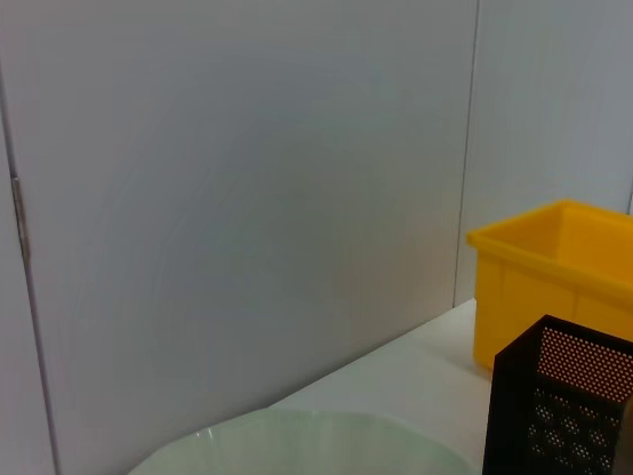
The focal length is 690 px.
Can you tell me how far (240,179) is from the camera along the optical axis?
47.4 centimetres

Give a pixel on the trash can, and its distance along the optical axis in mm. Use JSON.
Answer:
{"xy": [607, 264], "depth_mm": 608}

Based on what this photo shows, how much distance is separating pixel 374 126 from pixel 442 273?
0.19 meters

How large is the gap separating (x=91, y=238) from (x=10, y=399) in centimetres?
10.2

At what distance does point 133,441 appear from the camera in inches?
18.51

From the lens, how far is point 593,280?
48.0 centimetres

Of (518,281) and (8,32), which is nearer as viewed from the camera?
(8,32)

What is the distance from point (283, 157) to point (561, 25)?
1.247 ft

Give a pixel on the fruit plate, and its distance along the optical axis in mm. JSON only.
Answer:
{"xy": [298, 447], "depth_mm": 432}

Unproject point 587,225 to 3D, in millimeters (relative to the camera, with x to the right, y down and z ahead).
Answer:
(239, -11, 615)

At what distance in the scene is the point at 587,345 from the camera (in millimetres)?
432

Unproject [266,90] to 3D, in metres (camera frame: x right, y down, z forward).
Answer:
(-0.034, -0.099, 0.470)

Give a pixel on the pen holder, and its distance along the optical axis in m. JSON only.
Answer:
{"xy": [566, 411], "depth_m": 0.376}

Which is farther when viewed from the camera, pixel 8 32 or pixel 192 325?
pixel 192 325

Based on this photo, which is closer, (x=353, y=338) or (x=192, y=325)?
(x=192, y=325)

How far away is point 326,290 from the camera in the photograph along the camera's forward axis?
0.56 metres

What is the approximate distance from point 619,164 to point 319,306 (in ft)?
1.77

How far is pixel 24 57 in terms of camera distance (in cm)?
35.9

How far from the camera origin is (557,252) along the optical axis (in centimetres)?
63.8

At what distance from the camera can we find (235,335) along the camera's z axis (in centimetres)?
51.0
